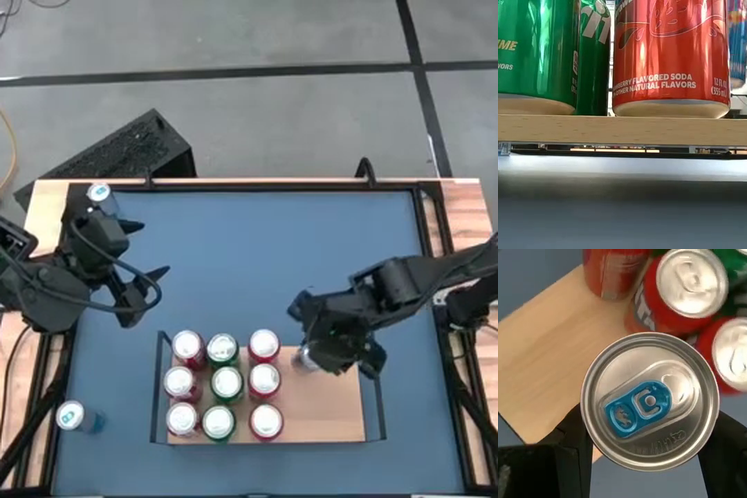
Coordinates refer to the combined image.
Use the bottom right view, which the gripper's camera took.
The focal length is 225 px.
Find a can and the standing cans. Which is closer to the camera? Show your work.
Can: at (651, 402), depth: about 8.7 cm
Standing cans: at (692, 280), depth: about 16.7 cm
Depths: 8.7 < 16.7
Answer: can
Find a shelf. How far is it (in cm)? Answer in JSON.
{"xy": [539, 353], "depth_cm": 26.0}
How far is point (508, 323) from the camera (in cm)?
25.6
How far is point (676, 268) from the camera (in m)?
0.166
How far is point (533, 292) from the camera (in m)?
0.301
